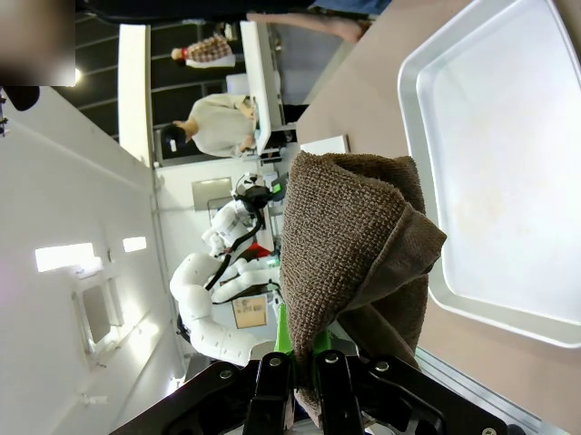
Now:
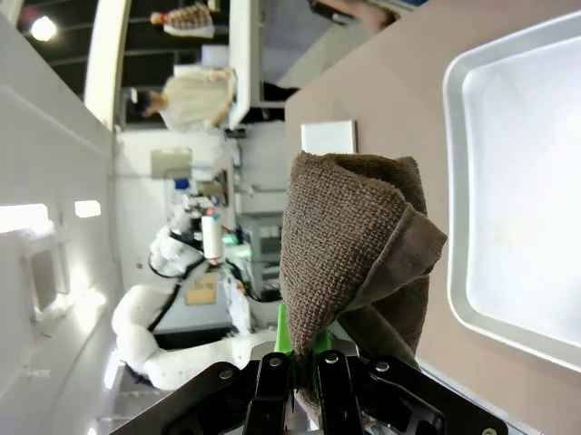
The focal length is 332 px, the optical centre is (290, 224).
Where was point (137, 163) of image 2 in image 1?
[179, 196]
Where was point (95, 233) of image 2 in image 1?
[145, 267]
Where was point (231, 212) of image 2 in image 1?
[269, 234]
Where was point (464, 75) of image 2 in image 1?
[416, 76]
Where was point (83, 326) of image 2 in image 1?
[138, 356]
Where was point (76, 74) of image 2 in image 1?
[107, 116]
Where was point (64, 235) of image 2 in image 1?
[113, 270]
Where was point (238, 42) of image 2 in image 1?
[252, 68]
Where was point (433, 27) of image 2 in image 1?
[388, 37]
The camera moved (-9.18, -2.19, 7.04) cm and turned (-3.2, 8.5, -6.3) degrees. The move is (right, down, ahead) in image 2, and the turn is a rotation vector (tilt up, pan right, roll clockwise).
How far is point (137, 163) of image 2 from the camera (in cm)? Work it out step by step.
Same point in image 1: (179, 196)
Lens distortion: too large to triangulate
Depth by eye ≈ 532.9 cm
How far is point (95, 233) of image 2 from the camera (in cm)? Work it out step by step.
Same point in image 1: (145, 267)
Lens distortion: too large to triangulate
Depth by eye ≈ 417.2 cm
